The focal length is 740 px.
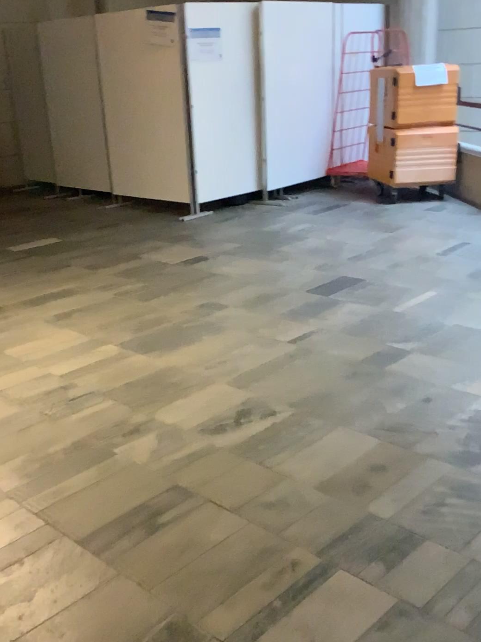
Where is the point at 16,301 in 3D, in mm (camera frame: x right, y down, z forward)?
(-1491, -129, 4872)

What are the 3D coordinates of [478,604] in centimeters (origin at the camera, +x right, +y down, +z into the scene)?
(66, 78, 205)

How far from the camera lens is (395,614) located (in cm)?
202

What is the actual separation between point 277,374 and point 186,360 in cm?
52

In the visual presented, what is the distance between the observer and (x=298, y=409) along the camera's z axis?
3255mm

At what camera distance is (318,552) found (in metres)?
2.30

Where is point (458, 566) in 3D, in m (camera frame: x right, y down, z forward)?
(0.65, 0.73, 2.21)

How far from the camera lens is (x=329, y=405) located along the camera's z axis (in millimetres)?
3275

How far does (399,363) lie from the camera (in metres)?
3.67

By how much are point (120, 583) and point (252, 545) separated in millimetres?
437

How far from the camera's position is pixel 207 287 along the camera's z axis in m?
4.99

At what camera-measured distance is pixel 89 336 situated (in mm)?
4240

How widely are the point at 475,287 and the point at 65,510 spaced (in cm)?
314

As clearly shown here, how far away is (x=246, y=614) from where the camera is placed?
2.04 m

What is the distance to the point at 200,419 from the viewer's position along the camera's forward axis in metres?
3.20

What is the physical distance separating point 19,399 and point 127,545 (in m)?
1.35
